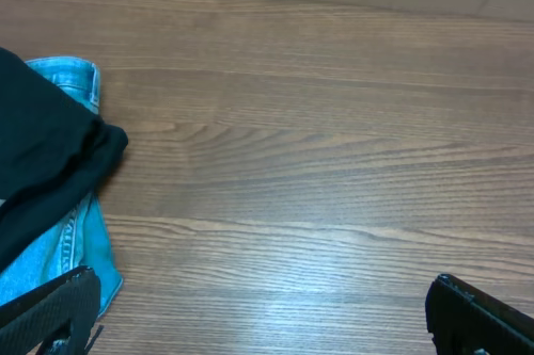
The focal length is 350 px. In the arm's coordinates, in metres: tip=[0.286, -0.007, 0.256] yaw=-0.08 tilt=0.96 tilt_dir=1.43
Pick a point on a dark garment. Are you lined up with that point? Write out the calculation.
Dark garment: pixel (21, 148)
Where the gripper would land if lowered straight down: (239, 333)
Error right in the image ≈ -0.212 m
Error up in the image ≈ 0.150 m
Image right, in the arm's axes = (cos(yaw), sin(yaw)) = (cos(-0.08), sin(-0.08)) = (0.997, -0.080)
Image up, in the arm's axes = (-sin(yaw), cos(yaw)) = (0.080, 0.997)
Move = error right * image right + error up * image up = -0.212 * (0.997, -0.080) + 0.150 * (0.080, 0.997) = (-0.199, 0.167) m
New position = tip + move = (0.286, -0.007) + (-0.199, 0.167) = (0.087, 0.160) m
Length of the move = sqrt((-0.199)^2 + 0.167^2) = 0.260 m
Lined up (within 0.02 m)? 0.260 >= 0.02, so no
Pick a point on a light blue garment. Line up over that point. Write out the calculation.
Light blue garment: pixel (74, 244)
Where the gripper would land if lowered straight down: (239, 333)
Error right in the image ≈ -0.158 m
Error up in the image ≈ 0.072 m
Image right, in the arm's axes = (cos(yaw), sin(yaw)) = (cos(-0.08), sin(-0.08)) = (0.997, -0.080)
Image up, in the arm's axes = (-sin(yaw), cos(yaw)) = (0.080, 0.997)
Move = error right * image right + error up * image up = -0.158 * (0.997, -0.080) + 0.072 * (0.080, 0.997) = (-0.152, 0.084) m
New position = tip + move = (0.286, -0.007) + (-0.152, 0.084) = (0.134, 0.077) m
Length of the move = sqrt((-0.152)^2 + 0.084^2) = 0.174 m
Lined up before the move (within 0.02 m)? 0.174 >= 0.02, so no
